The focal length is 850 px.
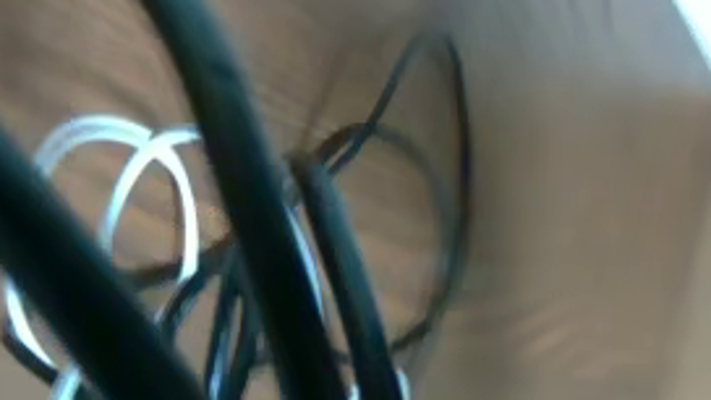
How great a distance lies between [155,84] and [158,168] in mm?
32

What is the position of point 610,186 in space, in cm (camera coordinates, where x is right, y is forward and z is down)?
(21.7, 71.2, -1.1)

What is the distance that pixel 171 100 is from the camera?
33.8 cm

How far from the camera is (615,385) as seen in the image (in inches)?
31.83

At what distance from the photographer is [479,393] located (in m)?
0.581

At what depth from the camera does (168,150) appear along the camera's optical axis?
0.340 meters

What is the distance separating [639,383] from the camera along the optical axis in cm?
86.8

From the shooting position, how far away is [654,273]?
0.846 metres

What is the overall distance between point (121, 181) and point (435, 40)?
8.40 inches

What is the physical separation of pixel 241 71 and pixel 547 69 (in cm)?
28.8

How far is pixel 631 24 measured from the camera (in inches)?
27.35

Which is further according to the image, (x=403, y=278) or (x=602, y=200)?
(x=602, y=200)

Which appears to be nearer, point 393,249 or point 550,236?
point 393,249

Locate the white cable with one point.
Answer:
[134,181]

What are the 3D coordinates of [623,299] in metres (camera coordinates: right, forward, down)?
(0.253, 0.781, 0.094)

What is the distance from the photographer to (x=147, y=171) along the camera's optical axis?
0.333m

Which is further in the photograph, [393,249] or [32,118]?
[393,249]

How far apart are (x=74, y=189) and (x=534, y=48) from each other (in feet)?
1.153
